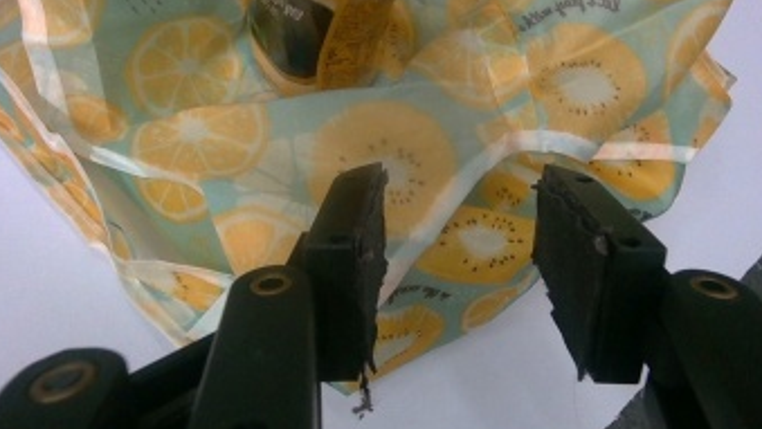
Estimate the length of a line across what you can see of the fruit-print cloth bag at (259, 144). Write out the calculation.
Physical span ≈ 28.8 cm
Edges: (5, 144), (702, 144)
Span in the image = 702 − 5 = 697 px
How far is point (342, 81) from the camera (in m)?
0.202
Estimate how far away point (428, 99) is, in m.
0.159
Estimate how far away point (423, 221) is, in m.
0.160
